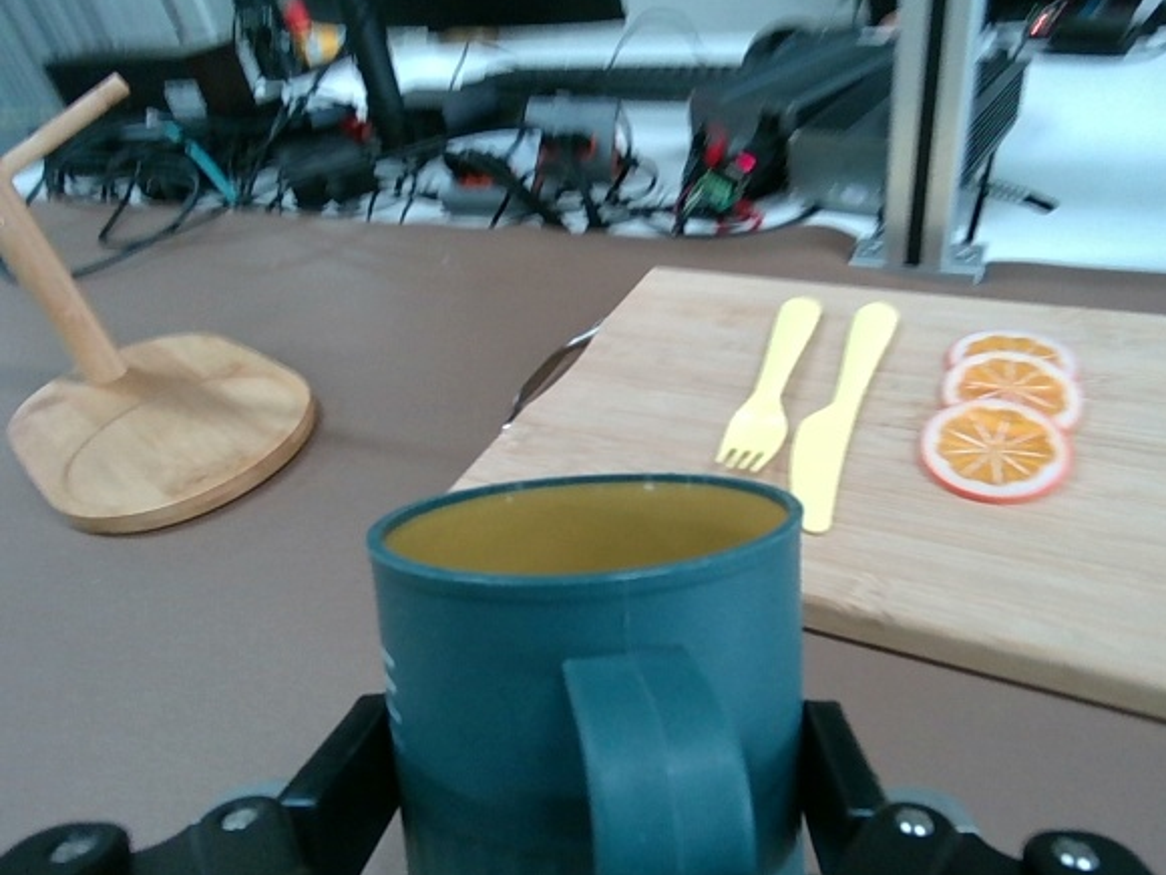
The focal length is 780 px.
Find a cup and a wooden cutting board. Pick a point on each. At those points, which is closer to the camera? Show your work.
Cup: at (592, 640), depth ≈ 11.0 cm
Wooden cutting board: at (1128, 590), depth ≈ 26.5 cm
Depths: 11.0 < 26.5
Closer: cup
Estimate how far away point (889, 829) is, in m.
0.108
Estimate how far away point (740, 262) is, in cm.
53.5
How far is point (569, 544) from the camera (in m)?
0.169
